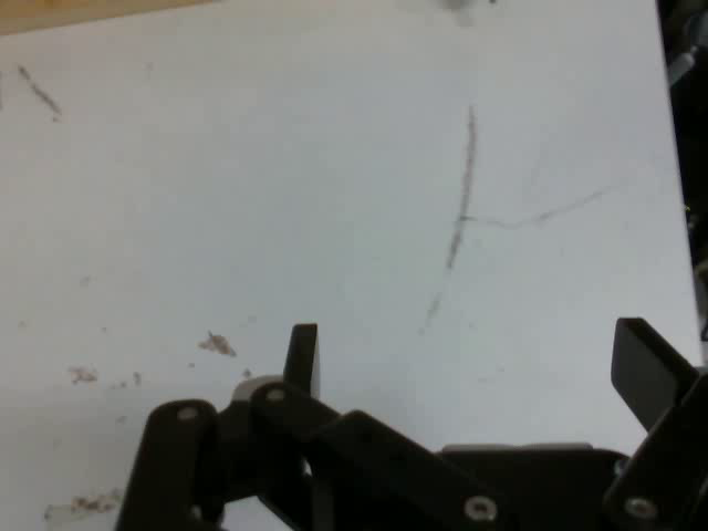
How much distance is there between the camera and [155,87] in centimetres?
40.2

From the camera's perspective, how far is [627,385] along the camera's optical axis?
0.17 m

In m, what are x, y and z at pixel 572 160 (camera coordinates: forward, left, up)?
(0.393, -0.127, 0.061)

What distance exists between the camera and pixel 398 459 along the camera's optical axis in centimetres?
10.7

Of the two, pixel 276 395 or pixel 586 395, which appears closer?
pixel 276 395

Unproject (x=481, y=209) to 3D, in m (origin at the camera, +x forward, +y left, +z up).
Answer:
(0.386, -0.073, 0.032)

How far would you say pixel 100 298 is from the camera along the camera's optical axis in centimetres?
37.5

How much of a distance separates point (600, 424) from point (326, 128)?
8.89 inches

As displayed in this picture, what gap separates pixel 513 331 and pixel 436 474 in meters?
0.28

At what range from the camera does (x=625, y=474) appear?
0.10 metres

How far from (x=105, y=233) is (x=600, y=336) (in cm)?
28.3

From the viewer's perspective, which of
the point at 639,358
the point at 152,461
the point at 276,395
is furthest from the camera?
the point at 639,358

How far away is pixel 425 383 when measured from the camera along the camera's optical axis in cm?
36.6

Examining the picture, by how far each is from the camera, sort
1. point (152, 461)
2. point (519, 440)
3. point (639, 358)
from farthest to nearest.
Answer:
point (519, 440) > point (639, 358) > point (152, 461)

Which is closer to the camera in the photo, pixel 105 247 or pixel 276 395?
pixel 276 395

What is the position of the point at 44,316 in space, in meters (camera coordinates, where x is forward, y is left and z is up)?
(0.373, 0.171, -0.029)

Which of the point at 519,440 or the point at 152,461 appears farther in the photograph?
the point at 519,440

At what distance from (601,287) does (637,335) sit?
0.735ft

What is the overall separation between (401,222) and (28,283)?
8.34 inches

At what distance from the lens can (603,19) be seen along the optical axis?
0.41 m

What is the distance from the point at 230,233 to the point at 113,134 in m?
0.09

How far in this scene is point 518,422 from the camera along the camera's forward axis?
0.36 metres

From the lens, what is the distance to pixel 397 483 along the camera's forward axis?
0.332ft
